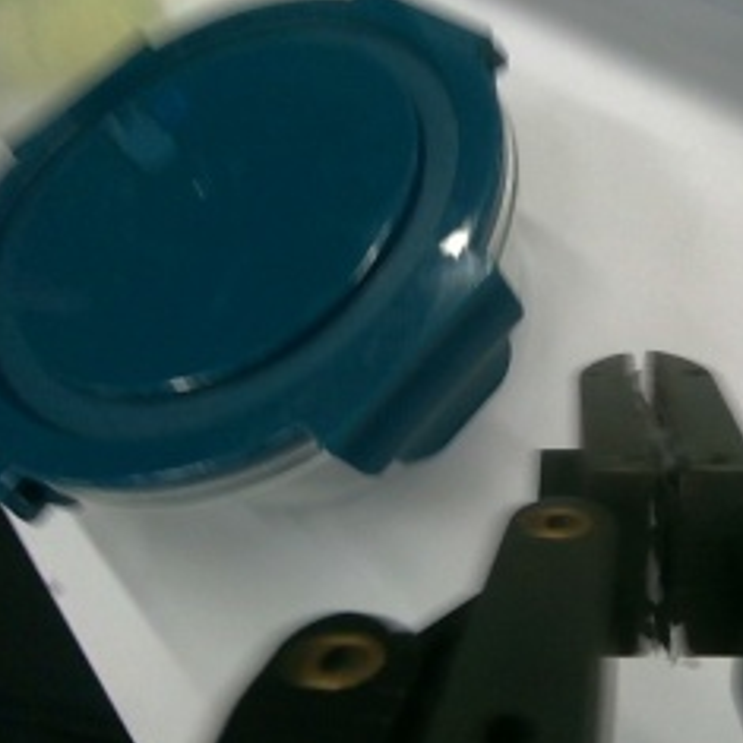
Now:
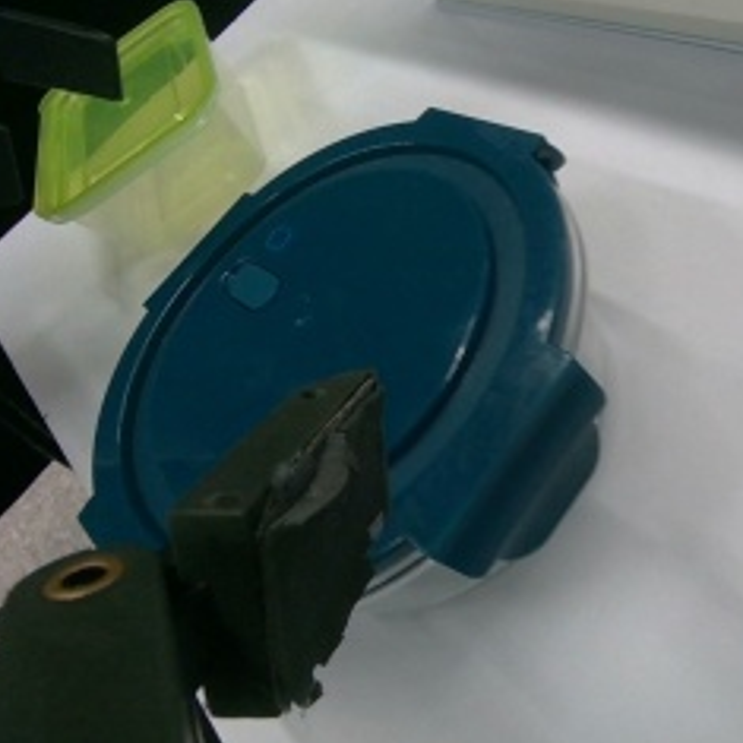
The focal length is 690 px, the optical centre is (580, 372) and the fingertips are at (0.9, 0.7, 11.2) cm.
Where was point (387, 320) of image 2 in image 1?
[299, 204]
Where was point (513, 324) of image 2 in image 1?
[436, 226]
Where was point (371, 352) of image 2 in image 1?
[276, 234]
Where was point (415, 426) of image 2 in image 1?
[320, 316]
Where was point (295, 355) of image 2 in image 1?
[189, 225]
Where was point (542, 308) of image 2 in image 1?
[467, 214]
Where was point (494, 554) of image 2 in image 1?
[392, 454]
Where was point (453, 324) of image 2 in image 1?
[371, 217]
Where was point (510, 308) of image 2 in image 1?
[434, 209]
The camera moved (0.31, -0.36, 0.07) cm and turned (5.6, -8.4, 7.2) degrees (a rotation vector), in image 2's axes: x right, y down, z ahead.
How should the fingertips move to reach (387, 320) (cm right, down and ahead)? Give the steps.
Match in image 1: (299, 204)
Lens distortion: small, but there's too little parallax to triangulate reliably
Depth by eye ≈ 16.9 cm
Right of the camera = (x − centre x) × depth ÷ focal length = (387 − 580) × 16.9 ÷ 690 = -4.7 cm
Down from the camera = (y − centre y) × depth ÷ focal length = (320 − 372) × 16.9 ÷ 690 = -1.3 cm
From the fingertips = (right, down, depth) − fingertips = (-4.7, -1.3, 16.9) − (0.9, 0.7, 11.2) = (-5.6, -2.0, 5.7) cm
Between the fingers? no
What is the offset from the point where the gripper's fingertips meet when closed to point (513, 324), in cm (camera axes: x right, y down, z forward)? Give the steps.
Match in image 1: (436, 226)
Lens distortion: small
Without the rotation = (436, 226) rotated by (-5.6, 8.4, -7.2) degrees = (528, 310)
Disparity in x = 528 − 513 = 15 px
Pixels from centre = 528 − 580 = -52 px
Depth = (focal length × move right − pixels from centre × move ahead) ÷ disparity = (690 × 0.31 − (-52) × 0.07) ÷ 15 = (213.9 − (-3.64)) ÷ 15 = 217.54 ÷ 15 = 14.5 cm
Right of the camera = (x − centre x) × depth ÷ focal length = (513 − 580) × 14.5 ÷ 690 = -1.4 cm
Down from the camera = (y − centre y) × depth ÷ focal length = (324 − 372) × 14.5 ÷ 690 = -1.0 cm
From the fingertips = (right, down, depth) − fingertips = (-1.4, -1.0, 14.5) − (0.9, 0.7, 11.2) = (-2.3, -1.7, 3.3) cm
Between the fingers? no
